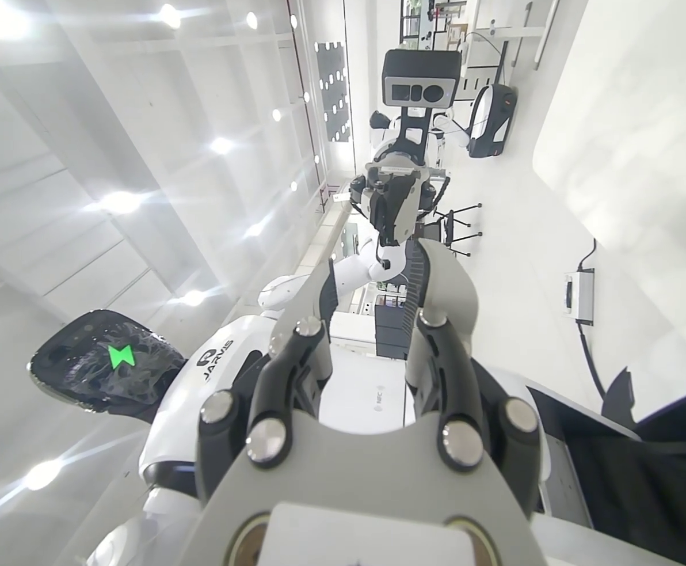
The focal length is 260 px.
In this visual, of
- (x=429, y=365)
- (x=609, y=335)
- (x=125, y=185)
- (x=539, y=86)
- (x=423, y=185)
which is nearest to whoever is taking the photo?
(x=429, y=365)

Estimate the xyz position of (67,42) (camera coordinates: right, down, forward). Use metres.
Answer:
(-2.674, -2.354, 2.523)

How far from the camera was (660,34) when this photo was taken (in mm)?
244

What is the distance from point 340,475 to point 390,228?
0.267 meters

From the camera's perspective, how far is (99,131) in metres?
3.148

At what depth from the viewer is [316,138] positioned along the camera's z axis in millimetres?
7137

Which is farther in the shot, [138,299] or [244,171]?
[244,171]

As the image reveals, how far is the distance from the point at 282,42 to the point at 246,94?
6.346 ft

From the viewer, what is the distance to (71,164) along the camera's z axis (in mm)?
2982

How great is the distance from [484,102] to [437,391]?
11.002ft

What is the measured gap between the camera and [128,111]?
3187 millimetres

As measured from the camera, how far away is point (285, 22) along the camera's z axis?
548.0 cm

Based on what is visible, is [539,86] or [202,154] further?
[202,154]

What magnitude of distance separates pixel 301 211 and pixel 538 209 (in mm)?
6187

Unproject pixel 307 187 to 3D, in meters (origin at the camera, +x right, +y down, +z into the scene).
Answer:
(-0.975, -2.796, 7.290)

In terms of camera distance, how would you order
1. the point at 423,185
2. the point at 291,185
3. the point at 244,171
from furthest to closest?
the point at 291,185, the point at 244,171, the point at 423,185

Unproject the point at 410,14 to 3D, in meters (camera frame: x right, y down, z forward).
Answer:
(1.367, -5.409, 4.537)

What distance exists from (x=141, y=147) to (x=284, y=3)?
16.653 ft

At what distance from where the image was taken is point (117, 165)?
11.131ft

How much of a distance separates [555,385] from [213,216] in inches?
205.08

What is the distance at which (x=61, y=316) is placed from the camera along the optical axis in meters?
3.035

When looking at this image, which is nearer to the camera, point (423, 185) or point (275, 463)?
point (275, 463)

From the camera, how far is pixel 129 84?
3199 millimetres
